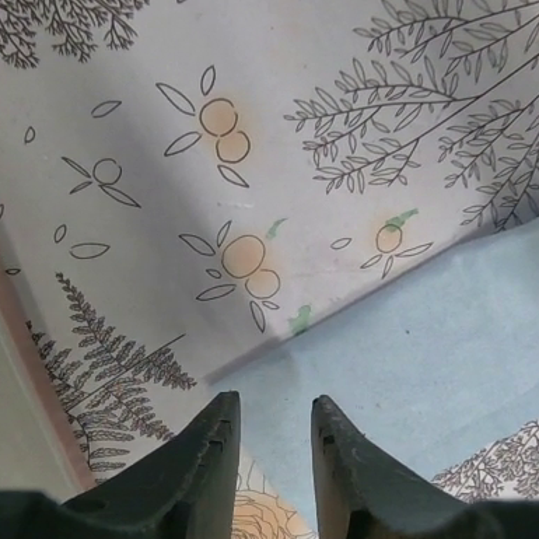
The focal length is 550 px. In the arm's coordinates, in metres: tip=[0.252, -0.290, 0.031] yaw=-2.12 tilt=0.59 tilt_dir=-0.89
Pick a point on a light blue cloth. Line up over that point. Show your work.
Light blue cloth: at (492, 333)
Where the gripper would land: (260, 379)
Gap right in the picture: about 0.077 m
Gap up in the picture: about 0.011 m
Picture right, in the arm's axes = (cos(yaw), sin(yaw)) = (cos(-2.12), sin(-2.12)) = (-0.522, -0.853)
Picture up, in the arm's axes = (-sin(yaw), cos(yaw)) = (0.853, -0.522)
Move = gap right * picture right + gap up * picture up = 0.077 * (-0.522, -0.853) + 0.011 * (0.853, -0.522) = (-0.031, -0.071) m
Target = tip + move = (0.252, -0.290) + (-0.031, -0.071) = (0.221, -0.361) m
Distance to move = sqrt((-0.031)^2 + (-0.071)^2) = 0.077 m
Lined up already (within 0.02 m)? 0.077 >= 0.02, so no
